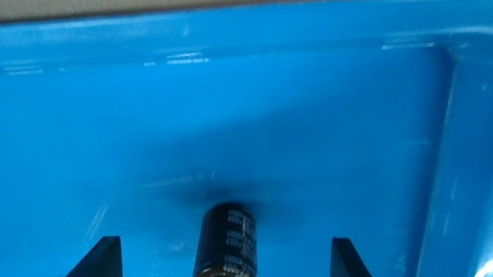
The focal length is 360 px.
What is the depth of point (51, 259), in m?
0.203
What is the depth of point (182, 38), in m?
0.124
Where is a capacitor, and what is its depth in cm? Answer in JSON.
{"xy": [226, 257], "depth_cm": 15.2}
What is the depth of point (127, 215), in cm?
19.1
